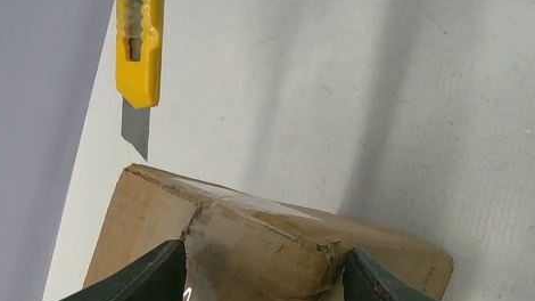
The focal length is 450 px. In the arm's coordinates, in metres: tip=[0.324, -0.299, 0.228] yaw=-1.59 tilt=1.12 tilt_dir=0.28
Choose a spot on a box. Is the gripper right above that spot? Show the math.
Box: at (257, 254)
Going straight down, the gripper lands at: (262, 255)
Error right in the image: about -0.001 m
Error up in the image: about 0.000 m
Image right, in the arm's axes = (cos(yaw), sin(yaw)) = (cos(-1.59), sin(-1.59)) = (-0.019, -1.000)
Image up, in the arm's axes = (-sin(yaw), cos(yaw)) = (1.000, -0.019)
Move = error right * image right + error up * image up = -0.001 * (-0.019, -1.000) + 0.000 * (1.000, -0.019) = (0.000, 0.001) m
New position = tip + move = (0.324, -0.299) + (0.000, 0.001) = (0.324, -0.298) m
Length of the move = sqrt(0.000^2 + 0.001^2) = 0.001 m
Lined up (within 0.02 m)? 0.001 < 0.02, so yes
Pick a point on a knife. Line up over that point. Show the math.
Knife: at (140, 22)
Going straight down, the gripper lands at: (262, 255)
Error right in the image: about -0.037 m
Error up in the image: about 0.082 m
Image right, in the arm's axes = (cos(yaw), sin(yaw)) = (cos(-1.59), sin(-1.59)) = (-0.019, -1.000)
Image up, in the arm's axes = (-sin(yaw), cos(yaw)) = (1.000, -0.019)
Move = error right * image right + error up * image up = -0.037 * (-0.019, -1.000) + 0.082 * (1.000, -0.019) = (0.083, 0.035) m
New position = tip + move = (0.324, -0.299) + (0.083, 0.035) = (0.407, -0.264) m
Length of the move = sqrt(0.083^2 + 0.035^2) = 0.090 m
Lined up before moving (within 0.02 m)? 0.090 >= 0.02, so no
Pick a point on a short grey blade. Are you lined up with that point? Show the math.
Short grey blade: at (136, 127)
Going straight down, the gripper lands at: (262, 255)
Error right in the image: about -0.057 m
Error up in the image: about 0.052 m
Image right, in the arm's axes = (cos(yaw), sin(yaw)) = (cos(-1.59), sin(-1.59)) = (-0.019, -1.000)
Image up, in the arm's axes = (-sin(yaw), cos(yaw)) = (1.000, -0.019)
Move = error right * image right + error up * image up = -0.057 * (-0.019, -1.000) + 0.052 * (1.000, -0.019) = (0.053, 0.056) m
New position = tip + move = (0.324, -0.299) + (0.053, 0.056) = (0.377, -0.243) m
Length of the move = sqrt(0.053^2 + 0.056^2) = 0.077 m
Lined up (within 0.02 m)? 0.077 >= 0.02, so no
